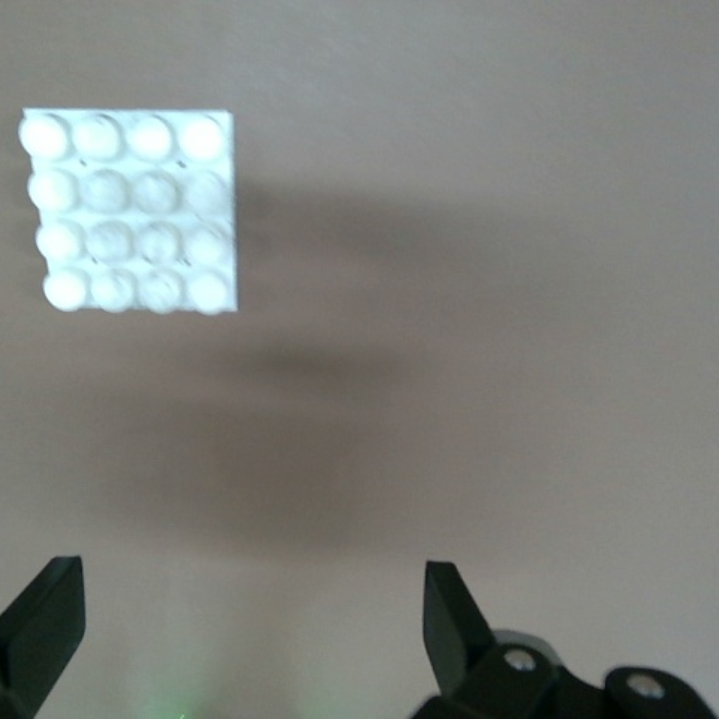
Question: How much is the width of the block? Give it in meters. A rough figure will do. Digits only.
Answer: 0.13

